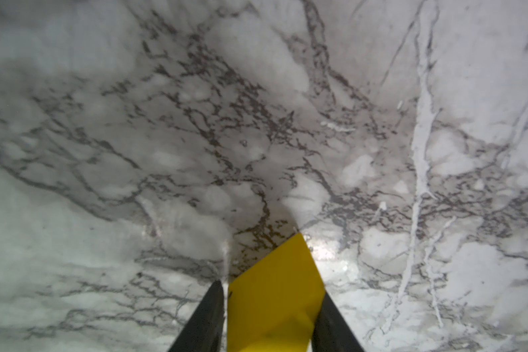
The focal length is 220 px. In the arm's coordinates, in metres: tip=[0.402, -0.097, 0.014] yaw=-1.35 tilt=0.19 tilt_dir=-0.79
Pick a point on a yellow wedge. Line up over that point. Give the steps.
Yellow wedge: at (273, 307)
Spot straight below the gripper: (262, 296)
Error right in the picture ≈ 0.003 m
Error up in the picture ≈ 0.007 m (measured parallel to the ground, though from here the point appears below the landing spot)
Picture right, in the arm's axes = (cos(yaw), sin(yaw)) = (cos(-1.35), sin(-1.35)) = (0.219, -0.976)
Picture up, in the arm's axes = (-sin(yaw), cos(yaw)) = (0.976, 0.219)
Move = error right · picture right + error up · picture up = 0.003 · (0.219, -0.976) + 0.007 · (0.976, 0.219) = (0.007, -0.001) m
Target = tip + move = (0.402, -0.097) + (0.007, -0.001) = (0.409, -0.098) m
Distance to move = √(0.007² + (-0.001)²) = 0.007 m
Lined up to begin with (within 0.02 m)? 0.007 < 0.02, so yes
